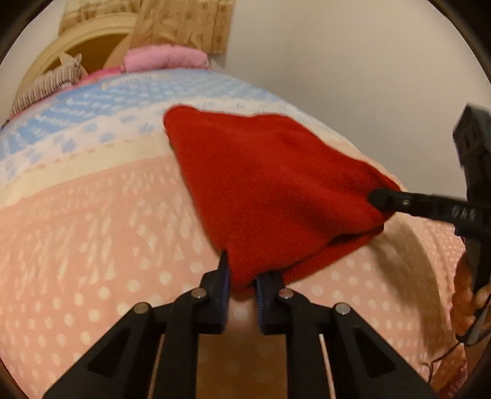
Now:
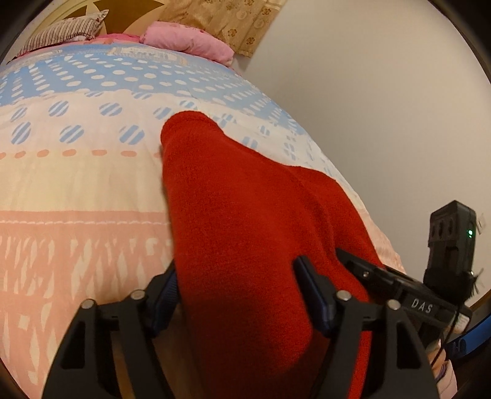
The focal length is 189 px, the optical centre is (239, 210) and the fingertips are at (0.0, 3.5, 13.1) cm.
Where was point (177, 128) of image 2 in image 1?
[171, 116]
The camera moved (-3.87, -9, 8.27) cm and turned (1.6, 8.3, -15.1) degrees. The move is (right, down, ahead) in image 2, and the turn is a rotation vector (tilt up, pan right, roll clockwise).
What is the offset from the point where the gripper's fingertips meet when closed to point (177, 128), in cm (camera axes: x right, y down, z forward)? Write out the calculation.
In image 1: (171, 116)
Lens distortion: too large to triangulate
Estimated depth ~ 15.0 cm
Right of the camera ~ -5.5 cm
Down from the camera ~ -7.3 cm
Offset = (right, down, depth) - fingertips = (-5.5, -7.3, 15.0) - (0.0, 3.5, 13.1) = (-5.5, -10.8, 1.9) cm
Between the fingers? no
